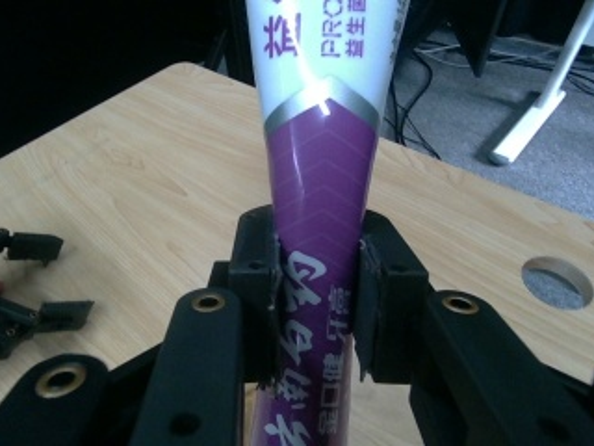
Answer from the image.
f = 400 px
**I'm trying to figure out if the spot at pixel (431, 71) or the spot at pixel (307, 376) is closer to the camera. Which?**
The spot at pixel (307, 376)

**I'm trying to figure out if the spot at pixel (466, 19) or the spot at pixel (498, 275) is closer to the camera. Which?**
The spot at pixel (498, 275)

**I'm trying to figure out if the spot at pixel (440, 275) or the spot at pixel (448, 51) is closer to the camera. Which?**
The spot at pixel (440, 275)

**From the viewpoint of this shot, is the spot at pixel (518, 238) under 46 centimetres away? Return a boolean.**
True

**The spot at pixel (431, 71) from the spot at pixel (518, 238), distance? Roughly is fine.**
About 157 centimetres

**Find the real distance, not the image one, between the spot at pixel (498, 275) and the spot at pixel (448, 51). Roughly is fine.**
About 179 centimetres

